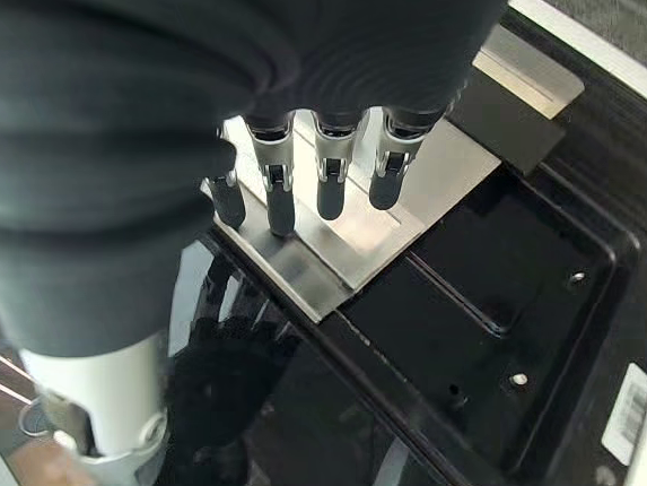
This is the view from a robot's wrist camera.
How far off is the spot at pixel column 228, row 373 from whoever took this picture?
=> 0.14 m.
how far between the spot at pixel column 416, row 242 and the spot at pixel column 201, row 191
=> 0.15 m.
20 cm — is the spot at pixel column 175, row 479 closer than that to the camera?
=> Yep.
